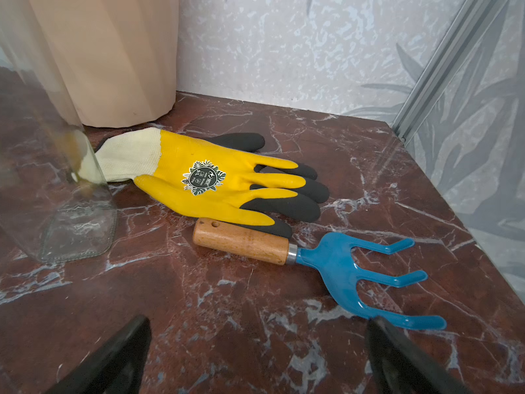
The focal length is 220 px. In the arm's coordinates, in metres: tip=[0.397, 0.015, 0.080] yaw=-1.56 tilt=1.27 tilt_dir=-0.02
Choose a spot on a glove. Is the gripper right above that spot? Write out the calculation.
Glove: at (222, 178)
Going straight down, the gripper lands at: (245, 366)
Offset right in the image ≈ -0.033 m
Offset up in the image ≈ 0.145 m
Image right, in the arm's axes = (cos(yaw), sin(yaw)) = (cos(-1.56), sin(-1.56)) = (0.011, -1.000)
Image up, in the arm's axes = (-sin(yaw), cos(yaw)) = (1.000, 0.011)
Move = offset right × image right + offset up × image up = -0.033 × (0.011, -1.000) + 0.145 × (1.000, 0.011) = (0.145, 0.035) m
Target = tip + move = (0.397, 0.015) + (0.145, 0.035) = (0.542, 0.050) m
Distance to move = √(0.145² + 0.035²) = 0.149 m
Lined up (within 0.02 m)? 0.149 ≥ 0.02, so no
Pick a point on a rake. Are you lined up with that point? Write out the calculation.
Rake: at (342, 266)
Going straight down, the gripper lands at: (245, 366)
Offset right in the image ≈ 0.081 m
Offset up in the image ≈ 0.069 m
Image right, in the arm's axes = (cos(yaw), sin(yaw)) = (cos(-1.56), sin(-1.56)) = (0.011, -1.000)
Image up, in the arm's axes = (-sin(yaw), cos(yaw)) = (1.000, 0.011)
Move = offset right × image right + offset up × image up = 0.081 × (0.011, -1.000) + 0.069 × (1.000, 0.011) = (0.070, -0.080) m
Target = tip + move = (0.397, 0.015) + (0.070, -0.080) = (0.467, -0.065) m
Distance to move = √(0.070² + (-0.080)²) = 0.106 m
Lined up (within 0.02 m)? 0.106 ≥ 0.02, so no
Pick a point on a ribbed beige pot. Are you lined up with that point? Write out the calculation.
Ribbed beige pot: at (102, 61)
Going straight down, the gripper lands at: (245, 366)
Offset right in the image ≈ -0.166 m
Offset up in the image ≈ 0.218 m
Image right, in the arm's axes = (cos(yaw), sin(yaw)) = (cos(-1.56), sin(-1.56)) = (0.011, -1.000)
Image up, in the arm's axes = (-sin(yaw), cos(yaw)) = (1.000, 0.011)
Move = offset right × image right + offset up × image up = -0.166 × (0.011, -1.000) + 0.218 × (1.000, 0.011) = (0.216, 0.168) m
Target = tip + move = (0.397, 0.015) + (0.216, 0.168) = (0.613, 0.183) m
Distance to move = √(0.216² + 0.168²) = 0.274 m
Lined up (within 0.02 m)? 0.274 ≥ 0.02, so no
